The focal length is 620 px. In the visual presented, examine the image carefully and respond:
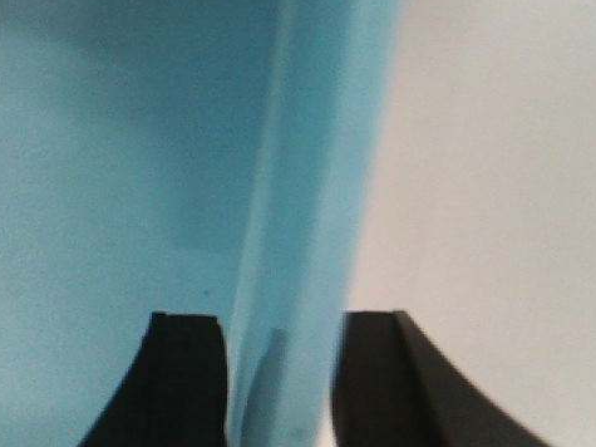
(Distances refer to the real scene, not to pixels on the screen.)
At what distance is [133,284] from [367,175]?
0.247 ft

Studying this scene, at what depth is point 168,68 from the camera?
161 mm

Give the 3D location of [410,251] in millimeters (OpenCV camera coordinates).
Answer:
(35, 9, 193)

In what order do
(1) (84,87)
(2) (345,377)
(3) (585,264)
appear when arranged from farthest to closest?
(3) (585,264), (1) (84,87), (2) (345,377)

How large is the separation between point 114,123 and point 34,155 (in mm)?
23

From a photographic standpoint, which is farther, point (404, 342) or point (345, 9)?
point (345, 9)

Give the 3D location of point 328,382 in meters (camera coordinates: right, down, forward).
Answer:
(0.004, 0.023, 0.090)

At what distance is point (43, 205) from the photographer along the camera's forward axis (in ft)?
0.540

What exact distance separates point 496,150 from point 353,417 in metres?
0.126

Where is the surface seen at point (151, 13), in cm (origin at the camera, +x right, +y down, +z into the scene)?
(-3.9, -5.6, 16.0)

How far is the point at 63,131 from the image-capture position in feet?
0.529

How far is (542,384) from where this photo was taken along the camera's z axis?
8.14 inches

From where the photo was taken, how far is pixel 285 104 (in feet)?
0.564

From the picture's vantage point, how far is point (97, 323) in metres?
0.170

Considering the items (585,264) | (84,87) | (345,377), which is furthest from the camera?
(585,264)

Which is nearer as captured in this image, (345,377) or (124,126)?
(345,377)

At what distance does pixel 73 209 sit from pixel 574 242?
0.487 feet

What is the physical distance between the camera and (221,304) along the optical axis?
187mm

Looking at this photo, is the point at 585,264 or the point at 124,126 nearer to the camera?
the point at 124,126

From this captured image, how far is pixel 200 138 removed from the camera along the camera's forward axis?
0.540ft

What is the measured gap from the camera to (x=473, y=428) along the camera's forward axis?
77mm

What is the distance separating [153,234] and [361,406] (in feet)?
0.319

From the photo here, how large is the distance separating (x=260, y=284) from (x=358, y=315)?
82 mm
